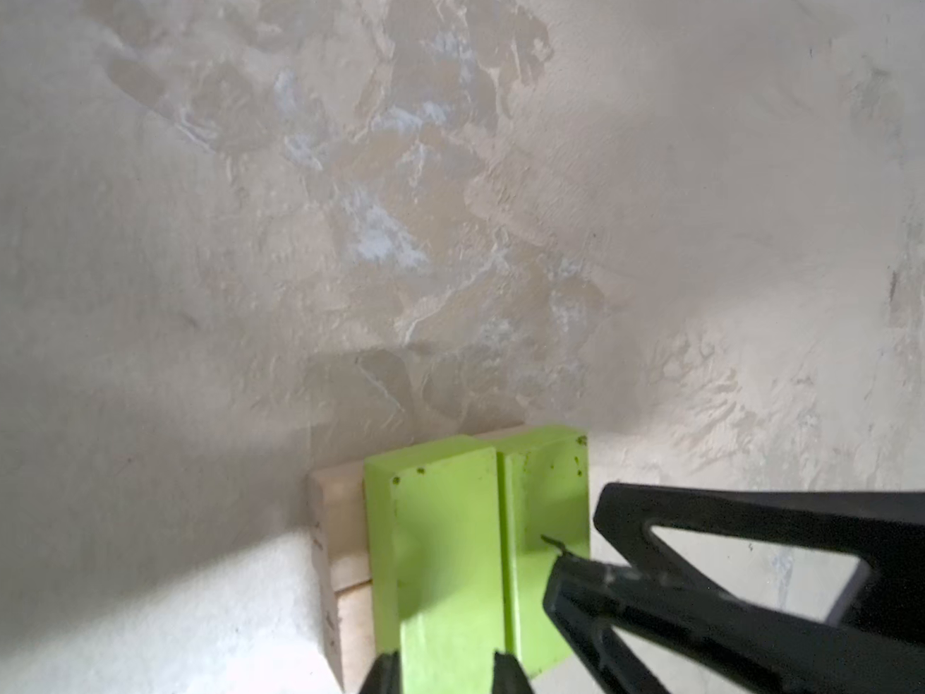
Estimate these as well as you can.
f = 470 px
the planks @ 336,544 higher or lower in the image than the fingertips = higher
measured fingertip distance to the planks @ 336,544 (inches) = 1.3
